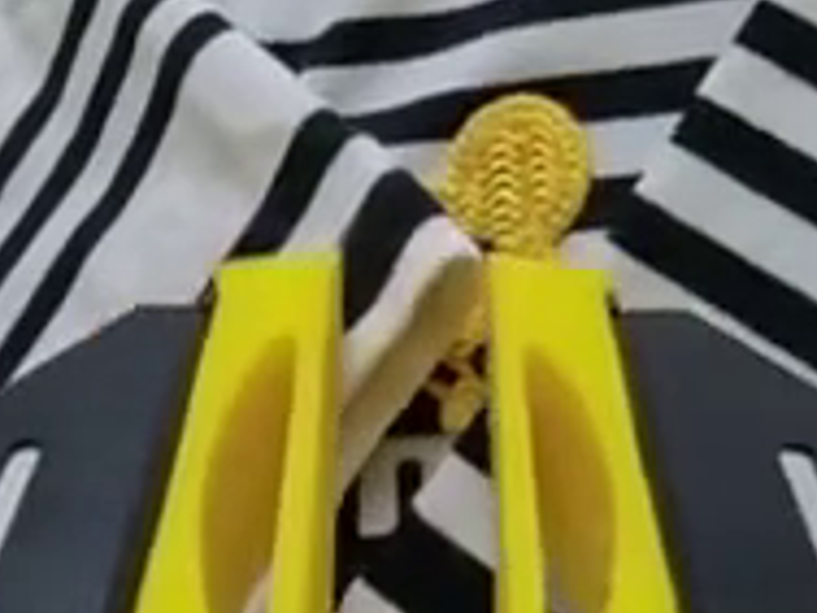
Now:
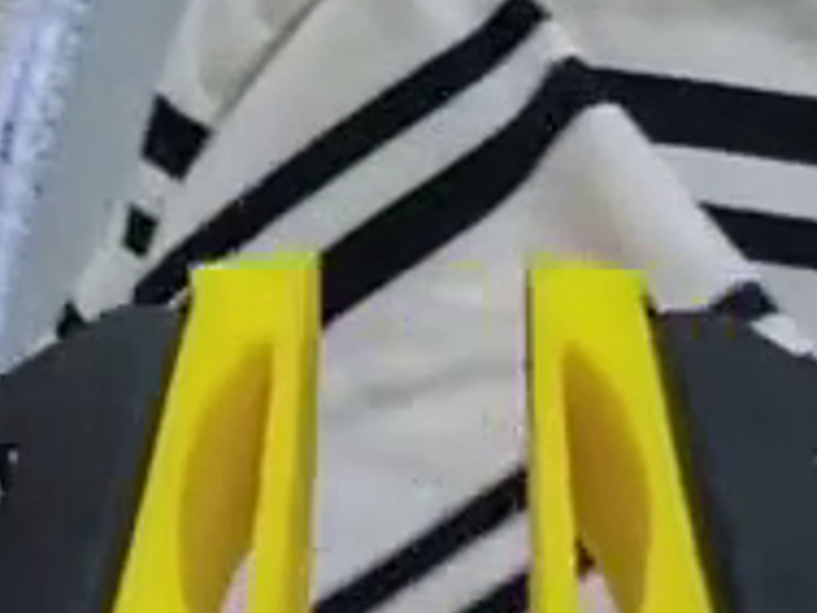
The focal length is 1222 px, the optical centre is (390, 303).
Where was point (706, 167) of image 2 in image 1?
out of view
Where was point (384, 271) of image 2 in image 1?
out of view
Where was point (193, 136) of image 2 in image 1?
out of view
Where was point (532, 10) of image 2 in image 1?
out of view
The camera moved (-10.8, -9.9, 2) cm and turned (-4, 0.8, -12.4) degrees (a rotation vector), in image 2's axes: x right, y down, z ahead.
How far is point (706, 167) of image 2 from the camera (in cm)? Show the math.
In image 1: out of view, so can't triangulate
Estimated depth ≈ 24.0 cm
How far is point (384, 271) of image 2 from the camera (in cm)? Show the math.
In image 1: out of view, so can't triangulate
Estimated depth ≈ 25.7 cm
